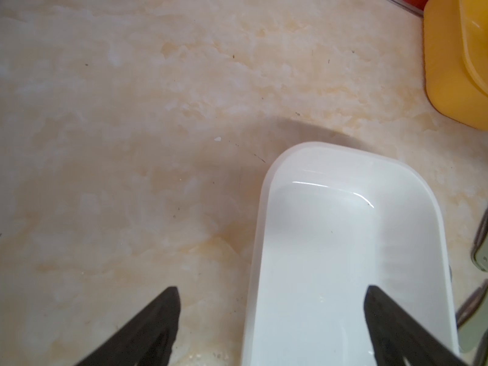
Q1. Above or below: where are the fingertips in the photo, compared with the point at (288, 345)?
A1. above

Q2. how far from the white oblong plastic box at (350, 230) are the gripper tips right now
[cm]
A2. 15.9

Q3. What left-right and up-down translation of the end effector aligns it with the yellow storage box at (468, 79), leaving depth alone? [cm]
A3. 24.5 to the right, 7.9 up

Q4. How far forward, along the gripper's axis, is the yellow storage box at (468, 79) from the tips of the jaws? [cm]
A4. 21.6

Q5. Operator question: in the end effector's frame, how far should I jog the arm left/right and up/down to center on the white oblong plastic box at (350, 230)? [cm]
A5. 8.9 to the right, 6.1 down

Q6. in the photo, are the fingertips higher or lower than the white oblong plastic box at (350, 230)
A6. lower

